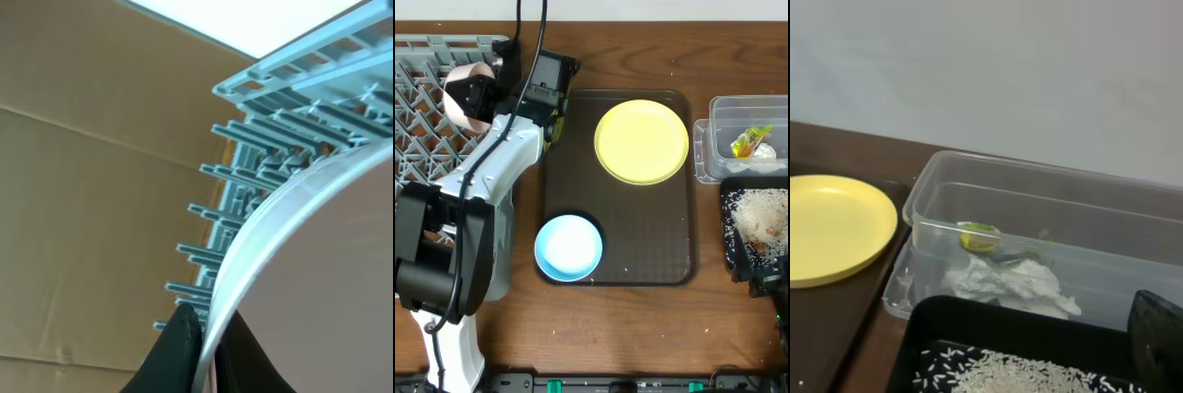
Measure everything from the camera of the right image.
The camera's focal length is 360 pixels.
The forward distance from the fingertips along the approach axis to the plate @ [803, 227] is 0.26 metres.
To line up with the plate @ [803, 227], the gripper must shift left.
